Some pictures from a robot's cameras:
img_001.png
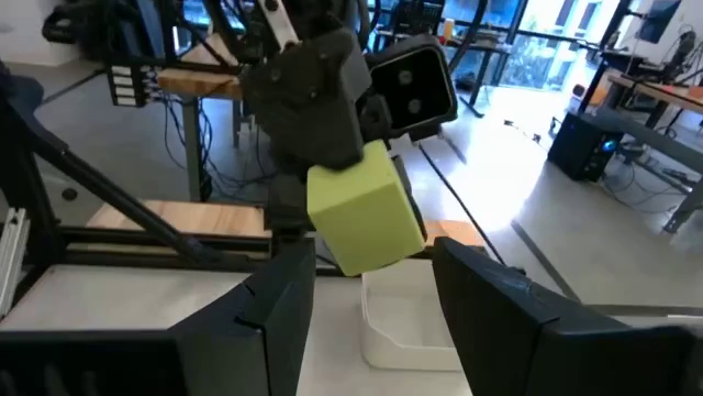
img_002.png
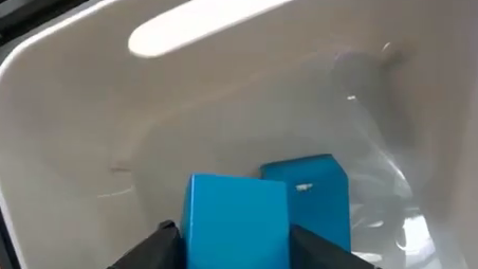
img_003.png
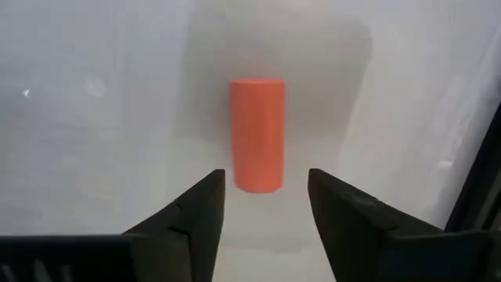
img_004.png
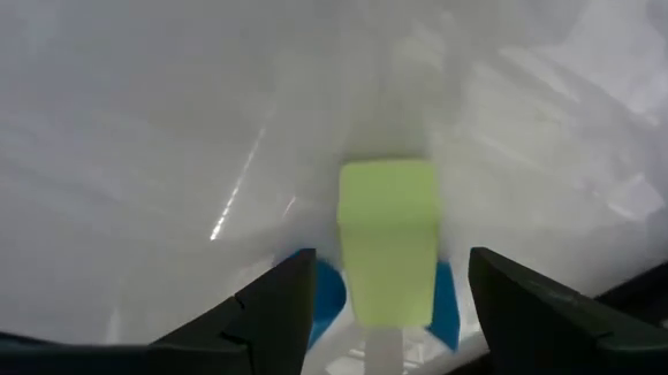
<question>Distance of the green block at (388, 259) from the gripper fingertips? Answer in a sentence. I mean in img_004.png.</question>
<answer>The straight-line distance between the gripper tips and the green block at (388, 259) is 0.008 m.</answer>
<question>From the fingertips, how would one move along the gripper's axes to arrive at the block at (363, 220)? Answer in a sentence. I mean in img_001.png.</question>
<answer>To bring the fingertips to the block at (363, 220), the gripper must move 0.006 m left, 0.011 m up and 0.003 m forward.</answer>
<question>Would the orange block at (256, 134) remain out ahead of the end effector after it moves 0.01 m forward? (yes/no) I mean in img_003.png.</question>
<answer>Yes.</answer>
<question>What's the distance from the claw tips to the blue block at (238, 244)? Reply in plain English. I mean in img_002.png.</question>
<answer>Distance from the fingertips to the blue block at (238, 244): 0.013 m.</answer>
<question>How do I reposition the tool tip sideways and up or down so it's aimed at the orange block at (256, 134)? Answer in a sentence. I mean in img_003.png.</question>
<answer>The end effector points straight at the orange block at (256, 134) after shifting 0.007 m left and 0.015 m up.</answer>
